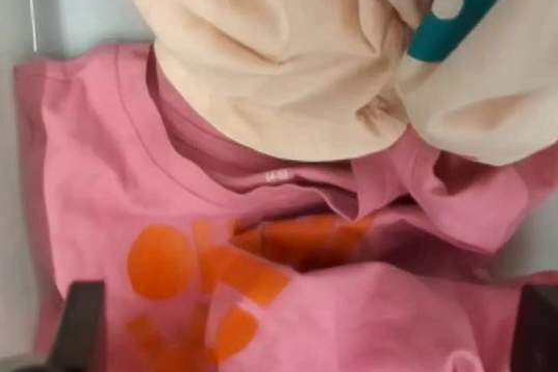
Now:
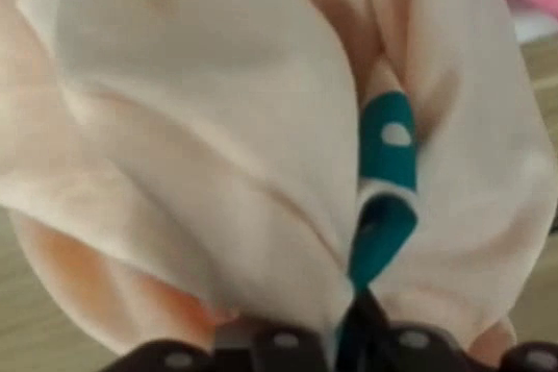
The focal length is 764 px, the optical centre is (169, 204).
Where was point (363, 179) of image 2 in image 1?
moved
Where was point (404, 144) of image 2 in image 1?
moved
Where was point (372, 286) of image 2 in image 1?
moved
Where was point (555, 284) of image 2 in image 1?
out of view
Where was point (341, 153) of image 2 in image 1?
moved
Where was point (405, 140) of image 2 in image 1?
moved
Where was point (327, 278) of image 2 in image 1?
moved
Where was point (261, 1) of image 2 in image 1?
out of view
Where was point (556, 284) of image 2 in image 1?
out of view
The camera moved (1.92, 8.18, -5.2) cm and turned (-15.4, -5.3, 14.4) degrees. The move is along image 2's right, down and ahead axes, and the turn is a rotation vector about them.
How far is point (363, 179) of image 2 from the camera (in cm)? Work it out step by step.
In image 1: it moved, so can't triangulate
Depth by eye: about 14.8 cm
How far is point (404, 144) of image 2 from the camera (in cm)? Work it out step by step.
In image 1: it moved, so can't triangulate
Depth by eye: about 15.1 cm
